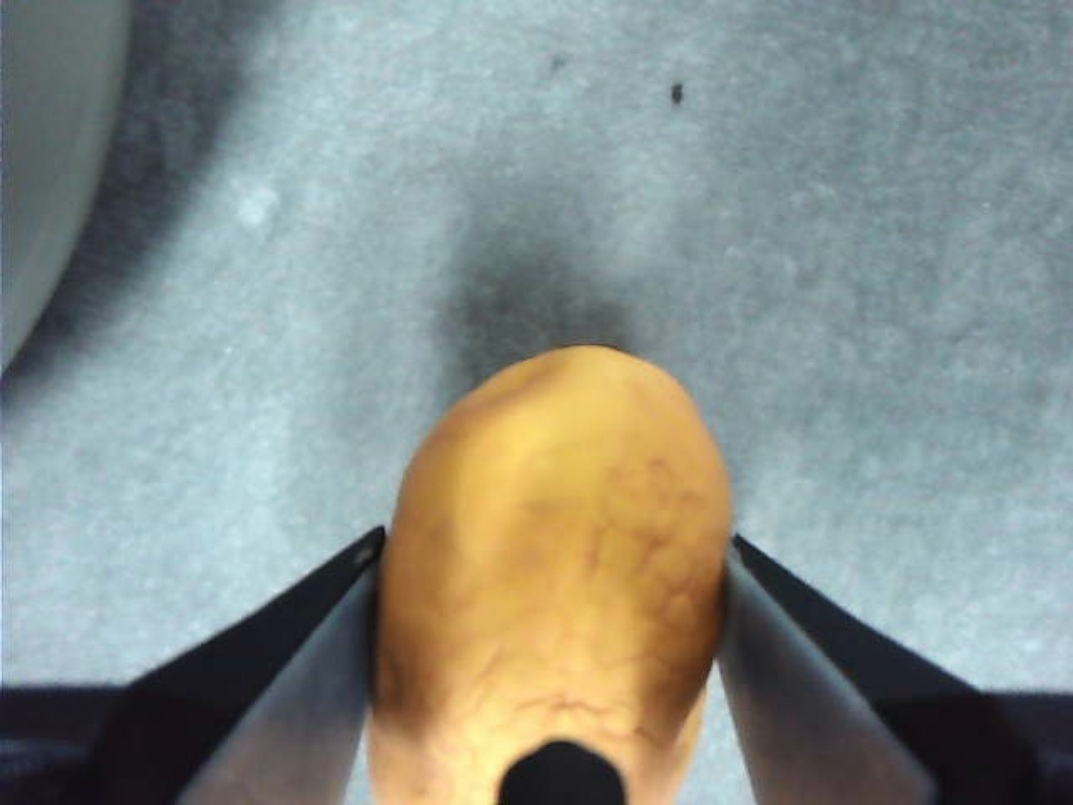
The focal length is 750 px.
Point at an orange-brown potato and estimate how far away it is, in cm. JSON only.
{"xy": [557, 545], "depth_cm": 9.4}
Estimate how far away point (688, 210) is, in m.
0.15
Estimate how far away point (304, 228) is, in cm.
15.6
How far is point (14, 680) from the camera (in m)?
0.17
